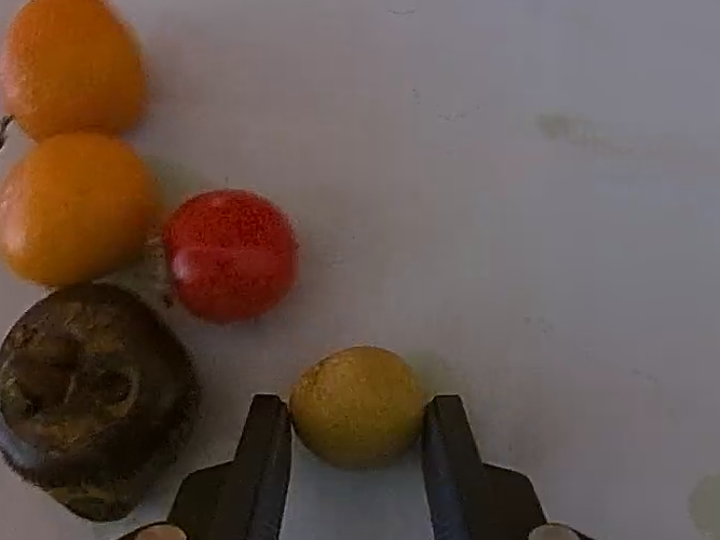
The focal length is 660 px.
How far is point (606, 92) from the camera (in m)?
0.14
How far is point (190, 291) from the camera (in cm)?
13.1
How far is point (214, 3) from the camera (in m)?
0.18
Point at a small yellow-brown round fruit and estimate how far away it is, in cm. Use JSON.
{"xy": [356, 405], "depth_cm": 11.7}
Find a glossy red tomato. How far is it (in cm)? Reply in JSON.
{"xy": [230, 254], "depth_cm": 13.0}
